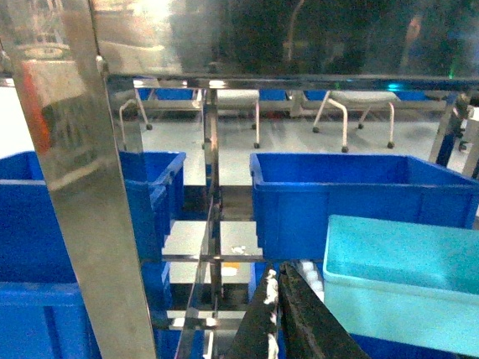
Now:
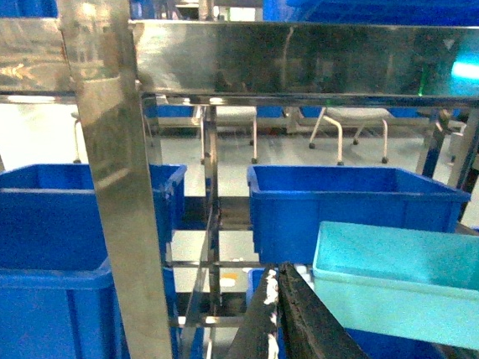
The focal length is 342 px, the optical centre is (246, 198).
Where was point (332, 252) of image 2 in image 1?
[342, 249]
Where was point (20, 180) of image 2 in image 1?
[9, 170]
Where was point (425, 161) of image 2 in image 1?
[440, 148]
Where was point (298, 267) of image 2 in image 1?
[304, 263]
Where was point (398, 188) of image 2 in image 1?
[411, 178]
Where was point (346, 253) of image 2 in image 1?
[356, 250]
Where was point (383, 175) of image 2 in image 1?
[394, 164]
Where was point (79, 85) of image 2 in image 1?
[16, 64]
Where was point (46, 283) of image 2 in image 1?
[19, 300]
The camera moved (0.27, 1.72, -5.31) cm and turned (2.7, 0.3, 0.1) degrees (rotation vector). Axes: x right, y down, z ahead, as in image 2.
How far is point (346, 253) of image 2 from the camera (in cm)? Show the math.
Match in image 1: (356, 250)
Lens distortion: small
Corrected for the turn = (356, 250) rotated by (-2.7, -0.3, -0.1) degrees = (355, 266)
Parallax in y = 266 - 253 = 13 px
Pixels from centre = 266 - 198 = 68 px
Depth = (focal length × move down - pixels from centre × move ahead) / parallax = (342 × 1.72 - 68 × (-5.31)) / 13 = (588.24 - (-361.08)) / 13 = 949.32 / 13 = 73.0 cm
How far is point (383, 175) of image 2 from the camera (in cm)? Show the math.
Match in image 1: (394, 164)
Lens distortion: small
Corrected for the turn = (394, 164) rotated by (-2.7, -0.3, -0.1) degrees = (391, 180)
Parallax in x = 391 - 383 = 8 px, too small to triangulate
Depth by eye ≈ 109.8 cm
